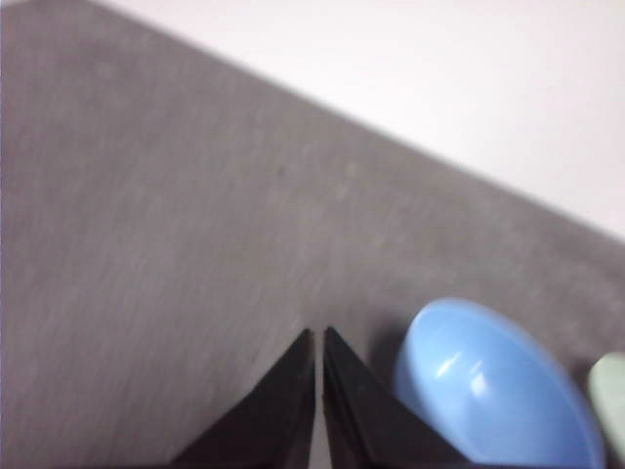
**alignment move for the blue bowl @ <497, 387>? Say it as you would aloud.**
Right thirteen centimetres / down fifteen centimetres

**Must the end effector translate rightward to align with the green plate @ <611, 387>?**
Yep

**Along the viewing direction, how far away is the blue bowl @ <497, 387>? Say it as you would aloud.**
Thirty-four centimetres

